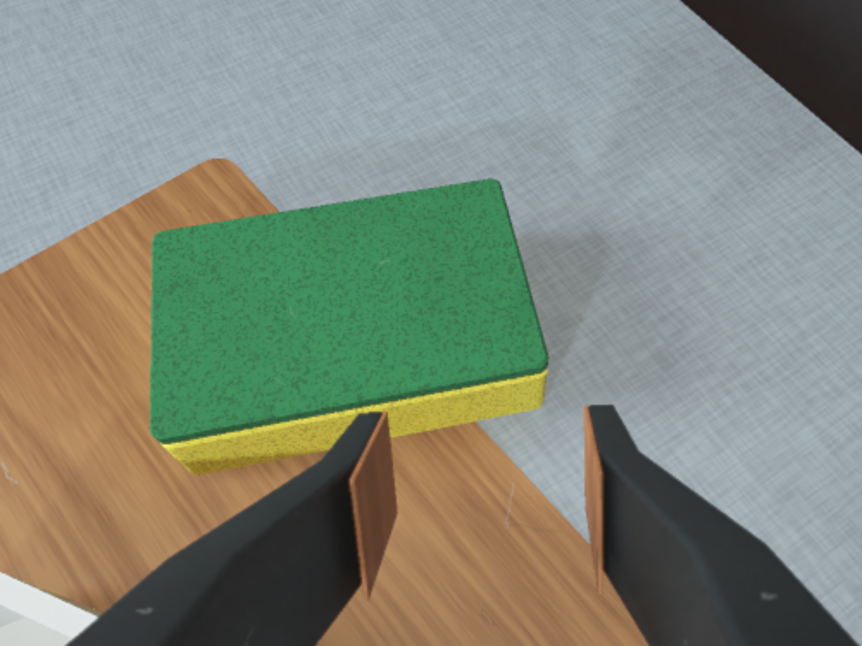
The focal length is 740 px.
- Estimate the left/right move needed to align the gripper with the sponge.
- left by 0.047 meters
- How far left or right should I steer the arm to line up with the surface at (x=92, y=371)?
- left by 0.135 meters
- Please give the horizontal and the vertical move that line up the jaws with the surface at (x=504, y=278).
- right by 0.001 meters, then up by 0.020 meters
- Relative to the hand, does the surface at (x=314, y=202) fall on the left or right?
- left
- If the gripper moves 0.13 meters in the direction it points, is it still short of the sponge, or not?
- no
